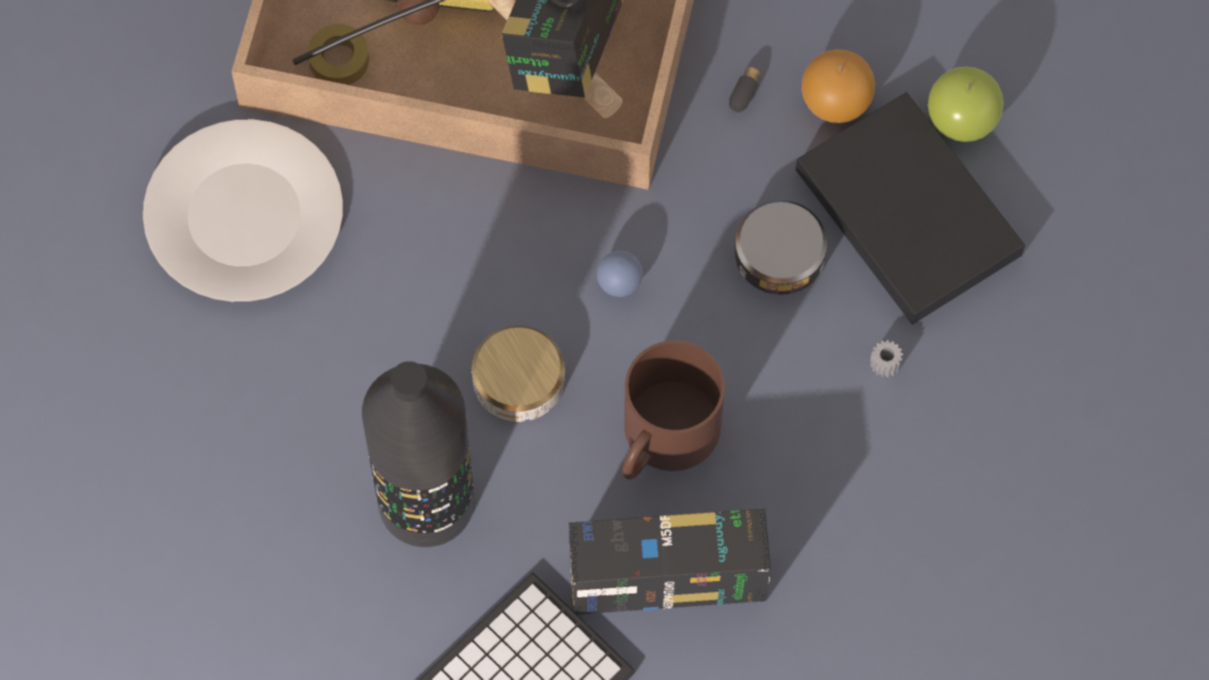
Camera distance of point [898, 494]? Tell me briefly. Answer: Along the camera's viewing axis, point [898, 494] is 3.11m out.
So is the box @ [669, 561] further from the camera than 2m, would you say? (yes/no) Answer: yes
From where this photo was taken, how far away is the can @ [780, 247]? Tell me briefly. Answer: Measured from the camera, the can @ [780, 247] is 3.17m away.
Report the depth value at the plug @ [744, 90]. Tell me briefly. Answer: The distance from the camera to the plug @ [744, 90] is 3.24m.
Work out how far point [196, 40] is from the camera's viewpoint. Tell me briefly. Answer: Seen from the camera, point [196, 40] lies at a depth of 3.29m.
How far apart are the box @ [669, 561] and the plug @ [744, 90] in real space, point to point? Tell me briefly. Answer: Going straight from the box @ [669, 561] to the plug @ [744, 90] covers 0.51m.
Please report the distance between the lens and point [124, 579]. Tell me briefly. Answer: Point [124, 579] appears at a camera distance of 3.08m.
